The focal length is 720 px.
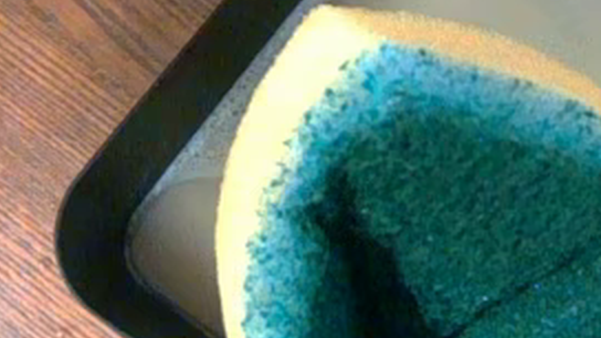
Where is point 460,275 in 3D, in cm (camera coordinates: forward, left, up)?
(7.0, -1.6, -1.1)

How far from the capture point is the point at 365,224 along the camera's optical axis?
0.225ft

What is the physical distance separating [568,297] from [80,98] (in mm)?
208

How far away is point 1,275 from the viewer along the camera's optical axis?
0.788ft

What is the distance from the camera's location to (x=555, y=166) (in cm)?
6.4

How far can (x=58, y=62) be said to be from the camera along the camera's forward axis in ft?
0.828

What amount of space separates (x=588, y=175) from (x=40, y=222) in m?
0.208

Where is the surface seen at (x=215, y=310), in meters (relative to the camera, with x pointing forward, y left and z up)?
(0.227, 0.025, -0.044)

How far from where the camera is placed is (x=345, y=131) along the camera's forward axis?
6.3 centimetres

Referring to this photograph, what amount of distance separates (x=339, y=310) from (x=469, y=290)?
0.044 feet

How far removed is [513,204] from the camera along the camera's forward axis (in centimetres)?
6.6

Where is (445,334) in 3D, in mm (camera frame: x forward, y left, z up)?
(74, -15, -18)

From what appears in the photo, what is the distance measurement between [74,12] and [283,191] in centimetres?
20.9

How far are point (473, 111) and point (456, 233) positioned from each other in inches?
0.50

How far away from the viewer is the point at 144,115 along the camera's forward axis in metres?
0.206

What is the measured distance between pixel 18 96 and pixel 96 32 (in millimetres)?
31

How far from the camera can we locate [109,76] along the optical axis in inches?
9.86

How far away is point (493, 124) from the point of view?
0.063 m
